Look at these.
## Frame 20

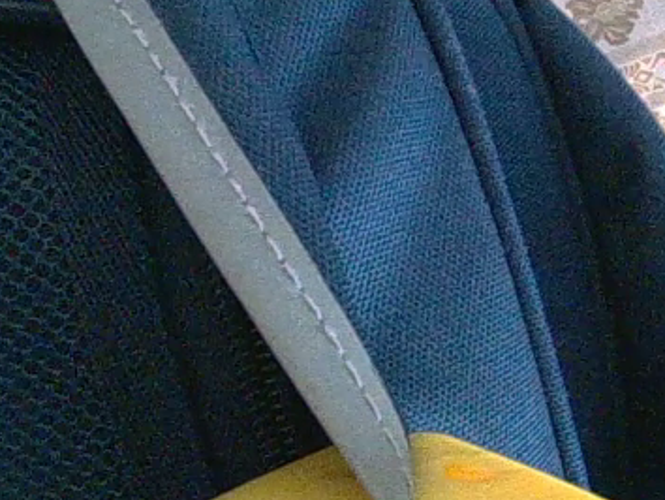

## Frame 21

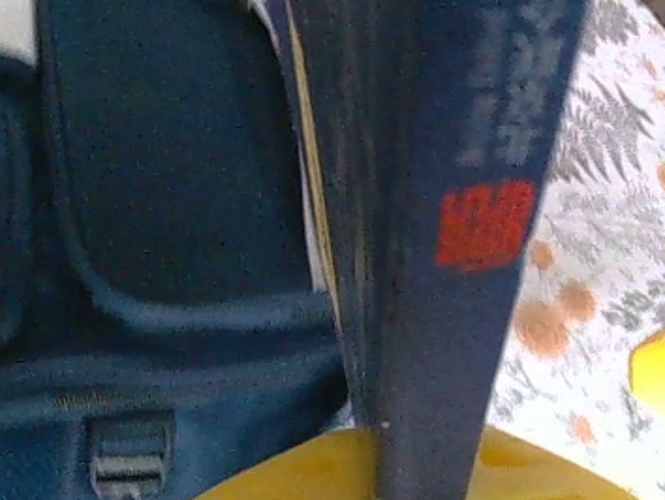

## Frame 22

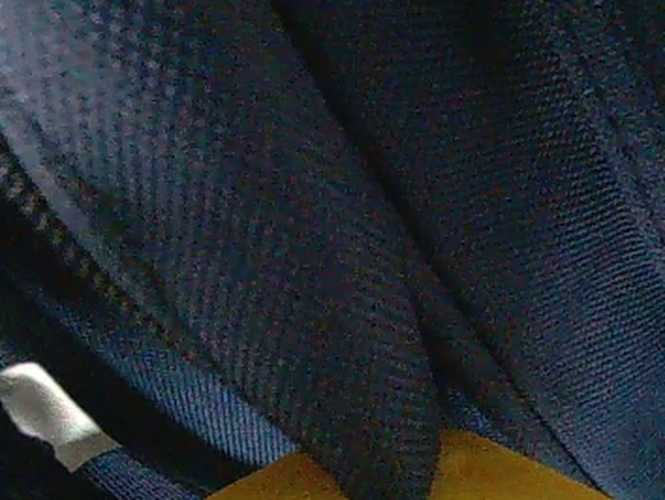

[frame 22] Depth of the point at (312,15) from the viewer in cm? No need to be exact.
7 cm, roughly.
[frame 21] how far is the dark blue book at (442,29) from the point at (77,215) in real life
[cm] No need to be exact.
Roughly 28 cm in a straight line.
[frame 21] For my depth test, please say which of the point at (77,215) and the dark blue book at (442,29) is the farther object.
That's the point at (77,215).
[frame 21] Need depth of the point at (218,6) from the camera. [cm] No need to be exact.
Around 40 cm.
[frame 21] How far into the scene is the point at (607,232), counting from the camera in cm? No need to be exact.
The camera is 53 cm from the point at (607,232).
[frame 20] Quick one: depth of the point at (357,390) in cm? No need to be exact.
Around 7 cm.
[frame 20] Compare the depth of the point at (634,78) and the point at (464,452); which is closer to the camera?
Pretty sure it's the point at (464,452).
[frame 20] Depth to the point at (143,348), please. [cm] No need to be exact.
9 cm, roughly.
